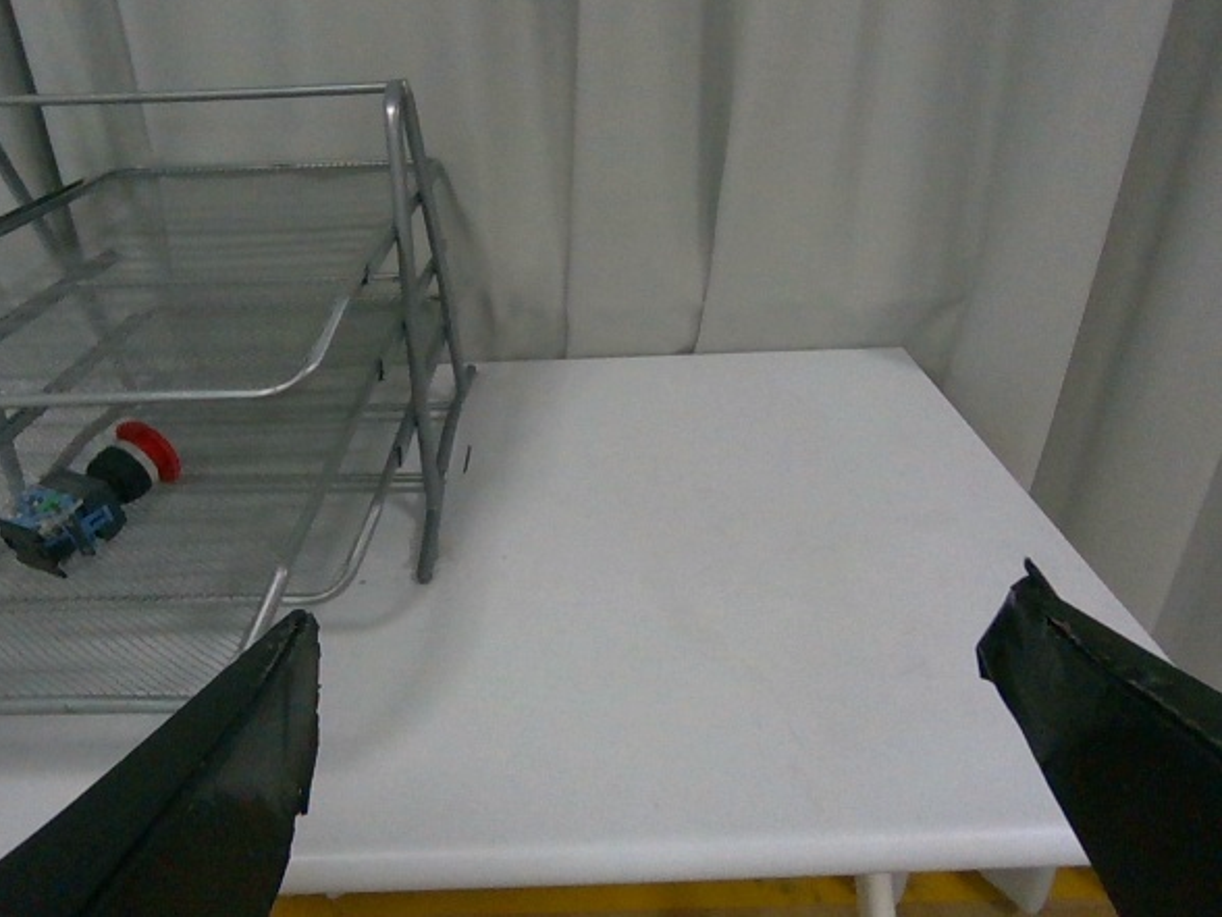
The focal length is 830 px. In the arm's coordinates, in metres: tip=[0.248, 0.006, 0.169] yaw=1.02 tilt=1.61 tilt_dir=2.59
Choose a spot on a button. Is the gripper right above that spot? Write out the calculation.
Button: pixel (84, 491)
Going straight down, the gripper lands: below the picture
Gap right in the picture ≈ -0.237 m
Gap up in the picture ≈ 0.250 m
Picture right, in the arm's axes = (cos(yaw), sin(yaw)) = (cos(1.02), sin(1.02)) = (0.523, 0.852)
Picture up, in the arm's axes = (-sin(yaw), cos(yaw)) = (-0.852, 0.523)
Move = gap right × picture right + gap up × picture up = -0.237 × (0.523, 0.852) + 0.250 × (-0.852, 0.523) = (-0.337, -0.071) m
Target = tip + move = (0.248, 0.006) + (-0.337, -0.071) = (-0.089, -0.065) m
Distance to move = √((-0.337)² + (-0.071)²) = 0.344 m
Lined up (within 0.02 m)? 0.344 ≥ 0.02, so no
